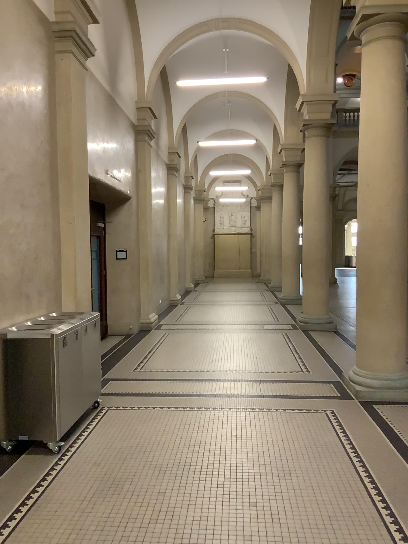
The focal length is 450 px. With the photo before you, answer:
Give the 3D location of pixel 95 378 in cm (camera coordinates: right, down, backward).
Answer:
(-107, 112, -451)

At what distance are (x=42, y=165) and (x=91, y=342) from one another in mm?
1988

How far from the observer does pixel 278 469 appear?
11.0 ft

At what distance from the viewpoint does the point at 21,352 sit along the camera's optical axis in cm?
372

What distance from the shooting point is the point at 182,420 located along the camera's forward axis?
4316 millimetres

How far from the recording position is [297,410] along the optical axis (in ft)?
14.9

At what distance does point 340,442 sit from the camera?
149 inches

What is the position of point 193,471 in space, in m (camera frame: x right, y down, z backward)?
(-0.07, 1.52, -3.34)

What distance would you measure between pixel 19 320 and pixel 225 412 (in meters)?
2.18

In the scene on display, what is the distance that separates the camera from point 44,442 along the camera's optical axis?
3.77 meters

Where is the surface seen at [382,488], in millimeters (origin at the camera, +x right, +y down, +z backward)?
(1217, 1511, -3068)

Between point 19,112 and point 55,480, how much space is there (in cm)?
316

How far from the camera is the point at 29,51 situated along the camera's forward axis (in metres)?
4.39

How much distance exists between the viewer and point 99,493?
3074 mm

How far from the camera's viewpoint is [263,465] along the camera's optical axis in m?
3.42

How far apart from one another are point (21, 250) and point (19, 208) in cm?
40
